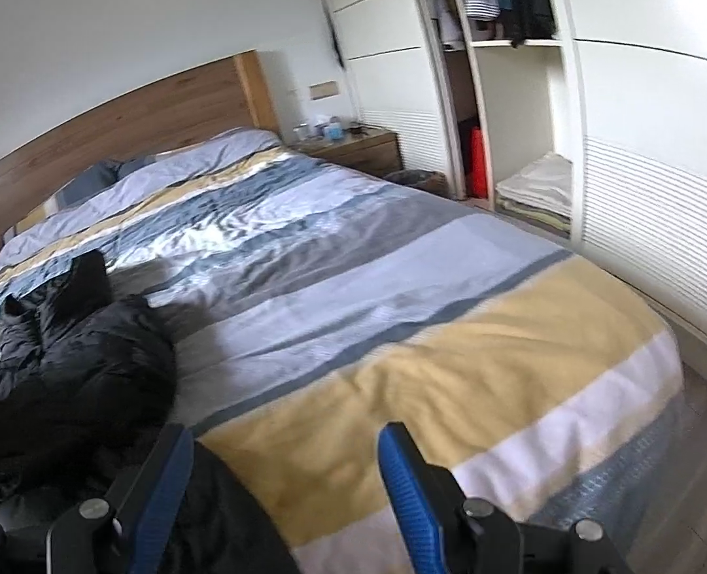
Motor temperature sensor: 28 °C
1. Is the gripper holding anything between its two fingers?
No, the gripper's fingers are open and nothing is held between them.
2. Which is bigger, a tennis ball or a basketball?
A basketball is bigger than a tennis ball.
3. Report the depth value at the jacket @ x=82, y=369.
In camera coordinates, the jacket @ x=82, y=369 has a depth of 15.1 inches.
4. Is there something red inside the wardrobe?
Yes, a red item can be seen inside the wardrobe.
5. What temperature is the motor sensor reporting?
The motor sensor is reporting 28 °C.
6. Camera-to-spot at pixel x=585, y=568 range?
The depth of the spot at pixel x=585, y=568 is 2.1 inches.
7. So how far away from us is the bedside table @ x=350, y=150 in this picture?
The camera is separated from the bedside table @ x=350, y=150 by 75.1 inches.
8. From where this photo was taken, how far away is the open white wardrobe @ x=507, y=81?
Measured from the camera, the open white wardrobe @ x=507, y=81 is 57.4 inches away.
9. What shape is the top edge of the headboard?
A gently curved arc
